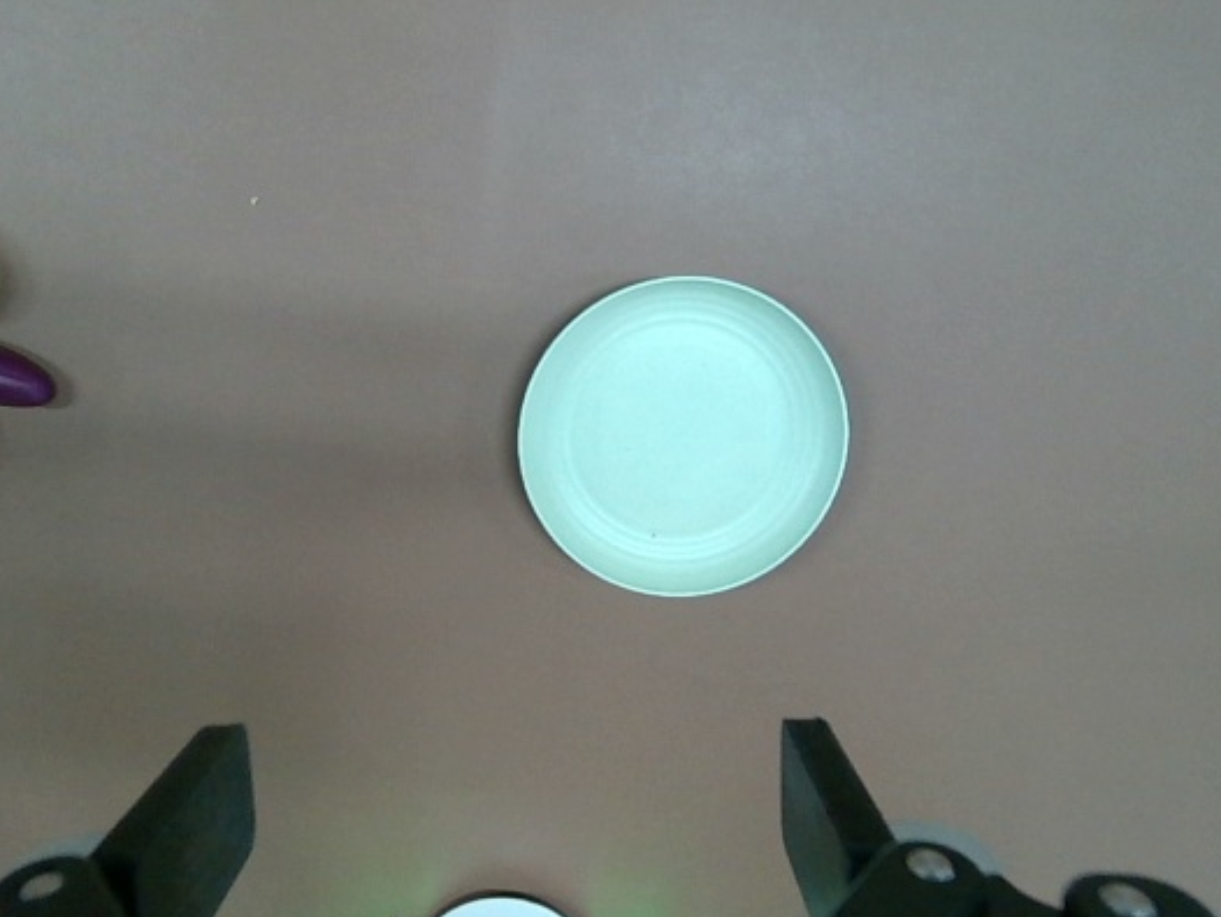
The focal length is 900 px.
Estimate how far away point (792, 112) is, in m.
0.593
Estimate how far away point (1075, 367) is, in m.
0.631
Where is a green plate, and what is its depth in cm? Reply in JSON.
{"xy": [681, 416], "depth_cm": 63.0}
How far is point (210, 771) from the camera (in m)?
0.132
